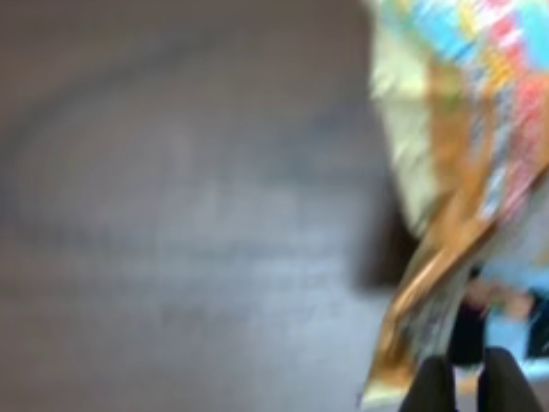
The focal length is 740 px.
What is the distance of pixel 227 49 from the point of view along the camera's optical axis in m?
0.24

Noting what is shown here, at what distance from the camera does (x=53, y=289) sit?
0.888 feet

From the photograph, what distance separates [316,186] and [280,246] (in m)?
0.03

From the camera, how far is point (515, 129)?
0.22 metres

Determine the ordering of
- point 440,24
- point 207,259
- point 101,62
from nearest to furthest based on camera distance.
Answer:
point 440,24, point 101,62, point 207,259

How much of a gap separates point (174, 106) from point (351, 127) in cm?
5.5

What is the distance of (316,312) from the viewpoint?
26.9 centimetres

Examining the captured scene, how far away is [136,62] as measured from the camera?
24.0cm

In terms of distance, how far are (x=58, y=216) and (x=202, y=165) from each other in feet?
0.16

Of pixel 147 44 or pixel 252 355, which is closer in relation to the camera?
pixel 147 44

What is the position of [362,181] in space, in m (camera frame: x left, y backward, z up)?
(-0.030, -0.250, 0.008)

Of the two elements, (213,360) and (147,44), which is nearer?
(147,44)

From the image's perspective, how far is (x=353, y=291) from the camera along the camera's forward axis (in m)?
0.27

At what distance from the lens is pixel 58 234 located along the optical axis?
10.35 inches

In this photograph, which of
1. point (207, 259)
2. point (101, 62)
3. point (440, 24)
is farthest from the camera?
point (207, 259)

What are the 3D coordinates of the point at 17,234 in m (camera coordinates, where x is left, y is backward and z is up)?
(0.079, -0.263, -0.008)

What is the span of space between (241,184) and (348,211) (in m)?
0.04

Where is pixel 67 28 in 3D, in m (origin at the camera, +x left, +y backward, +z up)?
(0.060, -0.237, 0.053)

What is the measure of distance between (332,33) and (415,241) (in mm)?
77

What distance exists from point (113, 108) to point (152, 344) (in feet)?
0.28

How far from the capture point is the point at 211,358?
0.912ft

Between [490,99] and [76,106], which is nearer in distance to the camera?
[490,99]

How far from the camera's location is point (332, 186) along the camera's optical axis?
9.89 inches
